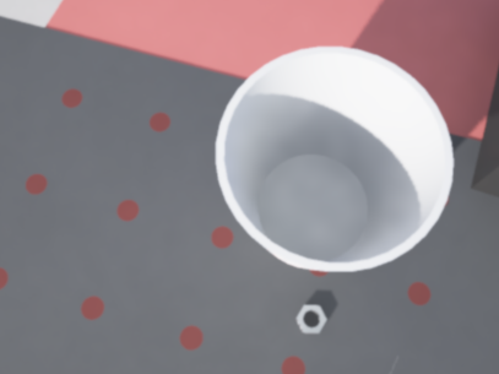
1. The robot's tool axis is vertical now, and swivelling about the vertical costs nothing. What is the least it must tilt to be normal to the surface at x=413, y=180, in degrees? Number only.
81
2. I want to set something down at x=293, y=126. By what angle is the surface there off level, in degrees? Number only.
81
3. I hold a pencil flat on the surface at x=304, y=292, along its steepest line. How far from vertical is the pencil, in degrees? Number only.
90
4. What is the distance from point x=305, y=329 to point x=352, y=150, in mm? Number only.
92
